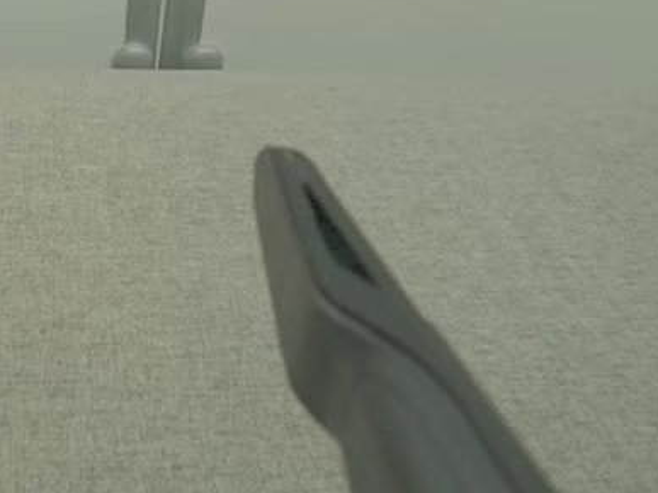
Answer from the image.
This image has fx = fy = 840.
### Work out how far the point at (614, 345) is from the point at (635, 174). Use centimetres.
13.3

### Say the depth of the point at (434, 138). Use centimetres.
43.3

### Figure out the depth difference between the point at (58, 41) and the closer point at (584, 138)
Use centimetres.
28.3

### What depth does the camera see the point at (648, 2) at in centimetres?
94.5

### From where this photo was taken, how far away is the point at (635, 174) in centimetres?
43.5

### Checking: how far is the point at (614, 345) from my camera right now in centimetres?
32.8

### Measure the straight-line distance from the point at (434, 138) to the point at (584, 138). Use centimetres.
7.9

